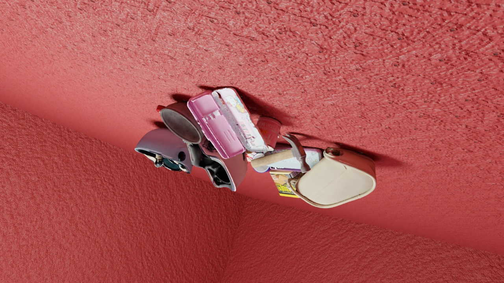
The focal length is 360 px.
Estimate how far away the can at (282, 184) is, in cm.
129.2
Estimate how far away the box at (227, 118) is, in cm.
91.3
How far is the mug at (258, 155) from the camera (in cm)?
134.9
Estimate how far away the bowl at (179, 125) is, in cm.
106.2
